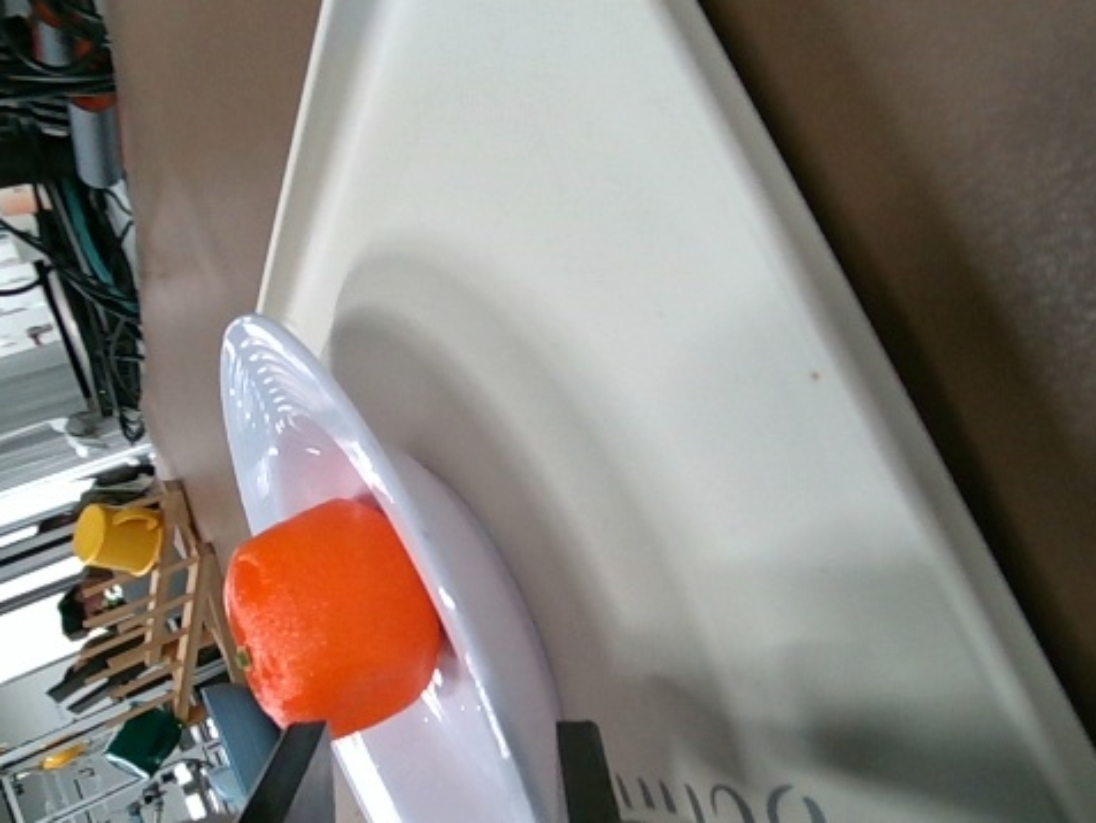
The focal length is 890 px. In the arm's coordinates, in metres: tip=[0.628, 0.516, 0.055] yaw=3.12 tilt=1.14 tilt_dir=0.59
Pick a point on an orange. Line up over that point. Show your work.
Orange: pixel (332, 617)
Going straight down, the gripper lands at: (648, 659)
Error right in the picture ≈ -0.068 m
Error up in the picture ≈ -0.029 m (as if seen from straight overhead; perspective puts the point's pixel above the landing spot)
Picture right, in the arm's axes = (cos(yaw), sin(yaw)) = (cos(3.12), sin(3.12)) = (-1.000, 0.022)
Picture up, in the arm's axes = (-sin(yaw), cos(yaw)) = (-0.022, -1.000)
Move = error right · picture right + error up · picture up = -0.068 · (-1.000, 0.022) + (-0.029) · (-0.022, -1.000) = (0.069, 0.028) m
Goal = tip + move = (0.628, 0.516) + (0.069, 0.028) = (0.697, 0.544) m
Distance to move = √(0.069² + 0.028²) = 0.074 m
Lined up before moving (within 0.02 m)? 0.074 ≥ 0.02, so no
